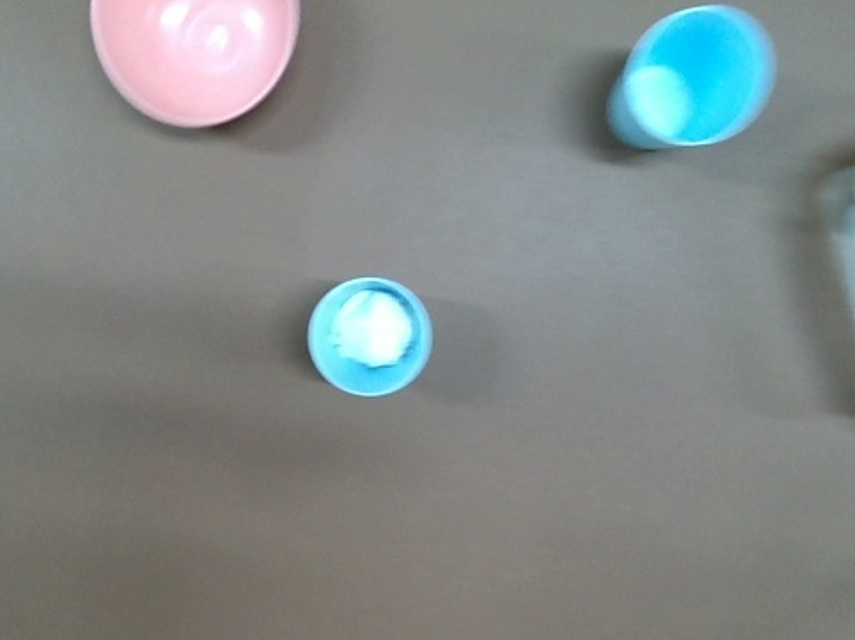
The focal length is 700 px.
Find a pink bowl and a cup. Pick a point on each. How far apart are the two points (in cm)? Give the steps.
Pink bowl: at (193, 44), depth ≈ 48.6 cm
Cup: at (698, 78), depth ≈ 45.5 cm
Difference in the image plane ≈ 34.2 cm
Depth difference = 48.6 - 45.5 = 3.1 cm
Straight-line distance = √(difference in the image plane² + depth difference²) = √(34.2² + 3.1²) = 34.3 cm
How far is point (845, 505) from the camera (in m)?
0.53
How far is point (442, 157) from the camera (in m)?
0.50
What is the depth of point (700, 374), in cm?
51.5
